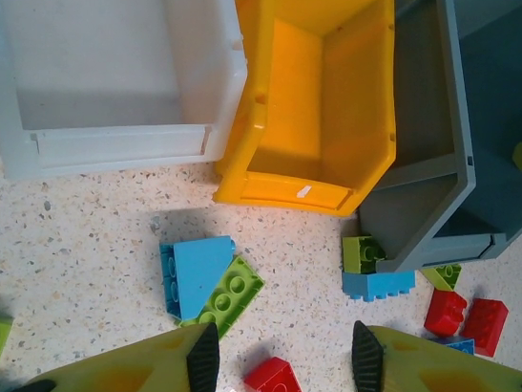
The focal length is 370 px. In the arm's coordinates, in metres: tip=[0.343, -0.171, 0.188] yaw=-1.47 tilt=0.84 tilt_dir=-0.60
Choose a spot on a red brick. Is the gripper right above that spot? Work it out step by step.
Red brick: at (274, 390)
Where the gripper would land: (127, 290)
Gap right in the image ≈ 0.099 m
Gap up in the image ≈ -0.073 m
Image right, in the arm's axes = (cos(yaw), sin(yaw)) = (cos(-1.47), sin(-1.47)) = (0.101, -0.995)
Image up, in the arm's axes = (-sin(yaw), cos(yaw)) = (0.995, 0.101)
Move = gap right × image right + gap up × image up = 0.099 × (0.101, -0.995) + (-0.073) × (0.995, 0.101) = (-0.063, -0.106) m
Goal = tip + move = (0.343, -0.171) + (-0.063, -0.106) = (0.280, -0.277) m
Length of the move = √((-0.063)² + (-0.106)²) = 0.123 m
Lined up (within 0.02 m)? 0.123 ≥ 0.02, so no
